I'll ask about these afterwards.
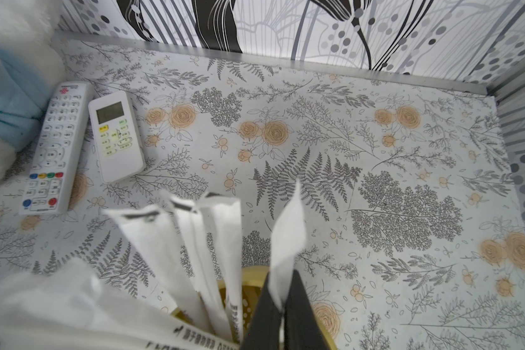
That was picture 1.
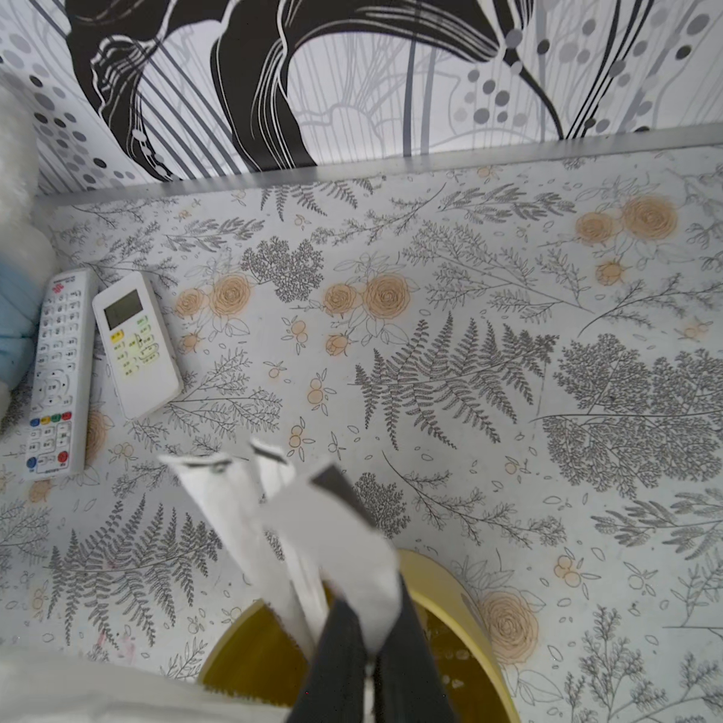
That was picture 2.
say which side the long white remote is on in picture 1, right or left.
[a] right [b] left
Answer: b
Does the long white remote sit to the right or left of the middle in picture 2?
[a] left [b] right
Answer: a
